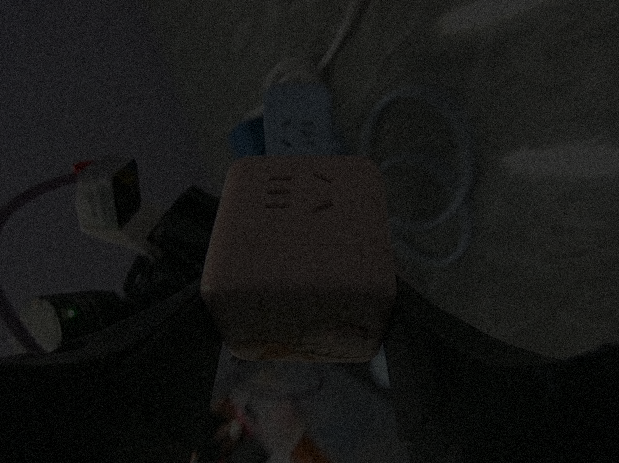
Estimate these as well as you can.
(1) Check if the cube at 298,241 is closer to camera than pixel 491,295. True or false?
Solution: true
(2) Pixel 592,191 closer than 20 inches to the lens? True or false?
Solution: true
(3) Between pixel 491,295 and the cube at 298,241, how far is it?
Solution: It's about 10.4 inches.
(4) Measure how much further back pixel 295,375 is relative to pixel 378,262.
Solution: Around 30.9 inches deeper.
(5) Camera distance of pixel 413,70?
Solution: About 11.6 inches.
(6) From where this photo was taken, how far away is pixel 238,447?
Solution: About 59.5 inches from the camera.
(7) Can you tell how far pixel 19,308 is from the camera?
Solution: Roughly 28.8 inches from the viewpoint.
